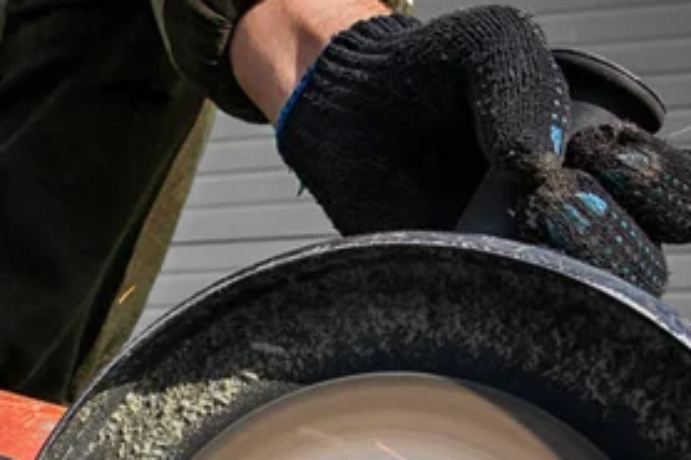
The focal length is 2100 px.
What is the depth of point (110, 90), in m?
1.25
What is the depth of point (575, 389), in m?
0.71
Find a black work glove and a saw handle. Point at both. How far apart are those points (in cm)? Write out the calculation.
Black work glove: pixel (471, 123), depth ≈ 81.2 cm
Saw handle: pixel (587, 110), depth ≈ 79.2 cm
Offset across the image ≈ 4.1 cm
Depth offset = 81.2 - 79.2 = 2.0 cm
Distance = sqrt(offset across the image^2 + depth offset^2) = sqrt(4.1^2 + 2.0^2) = 4.6 cm
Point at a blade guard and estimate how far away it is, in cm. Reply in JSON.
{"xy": [443, 331], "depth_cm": 72.6}
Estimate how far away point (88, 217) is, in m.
1.28
